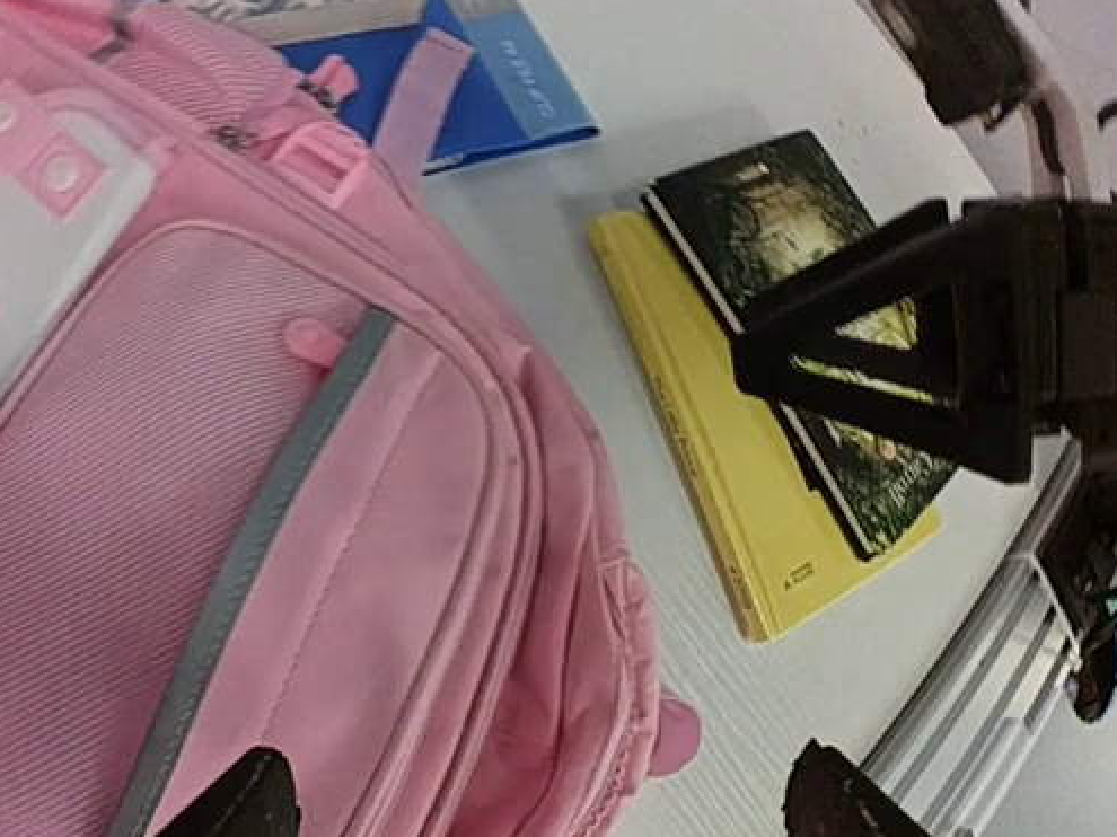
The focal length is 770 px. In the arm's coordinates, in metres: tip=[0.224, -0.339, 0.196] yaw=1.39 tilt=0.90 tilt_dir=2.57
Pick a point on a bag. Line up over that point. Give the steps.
Bag: at (190, 481)
Where the gripper would land: (361, 723)
Gap right in the picture ≈ -0.055 m
Gap up in the picture ≈ 0.066 m
Picture right, in the arm's axes = (cos(yaw), sin(yaw)) = (cos(1.39), sin(1.39)) = (0.180, 0.984)
Picture up, in the arm's axes = (-sin(yaw), cos(yaw)) = (-0.984, 0.180)
Move = gap right × picture right + gap up × picture up = -0.055 × (0.180, 0.984) + 0.066 × (-0.984, 0.180) = (-0.075, -0.042) m
Goal = tip + move = (0.224, -0.339) + (-0.075, -0.042) = (0.149, -0.381) m
Length of the move = √((-0.075)² + (-0.042)²) = 0.086 m
Lined up before moving (within 0.02 m)? 0.086 ≥ 0.02, so no
